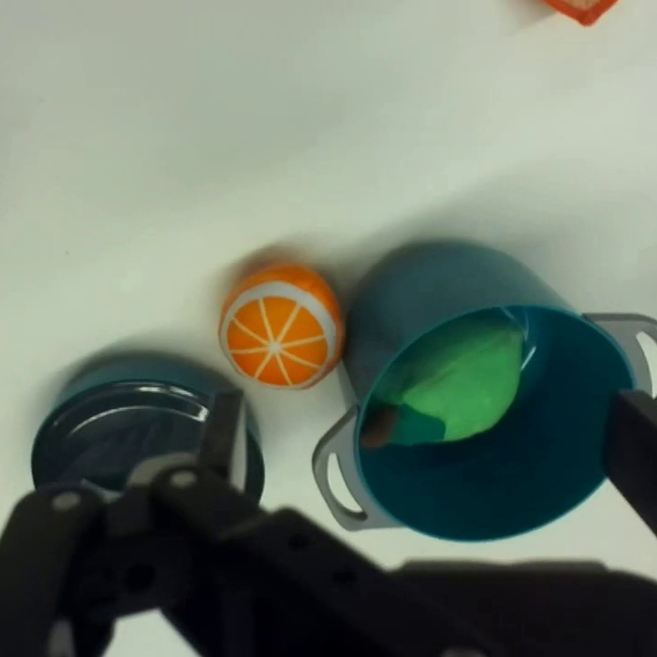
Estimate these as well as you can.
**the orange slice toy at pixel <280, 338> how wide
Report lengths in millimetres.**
54 mm

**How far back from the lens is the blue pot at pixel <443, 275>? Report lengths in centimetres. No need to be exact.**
28 cm

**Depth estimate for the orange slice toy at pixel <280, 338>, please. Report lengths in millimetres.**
277 mm

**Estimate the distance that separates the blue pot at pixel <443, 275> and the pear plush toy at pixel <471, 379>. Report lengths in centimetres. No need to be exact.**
4 cm

